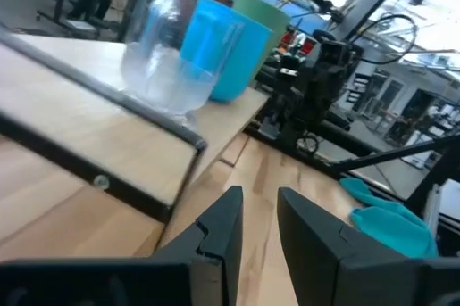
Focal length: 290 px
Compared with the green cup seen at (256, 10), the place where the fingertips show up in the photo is lower.
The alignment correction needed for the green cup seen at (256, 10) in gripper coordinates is 1.8cm right and 9.7cm up.
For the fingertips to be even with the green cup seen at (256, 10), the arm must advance 32.2cm.
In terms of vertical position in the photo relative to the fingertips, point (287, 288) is further down.
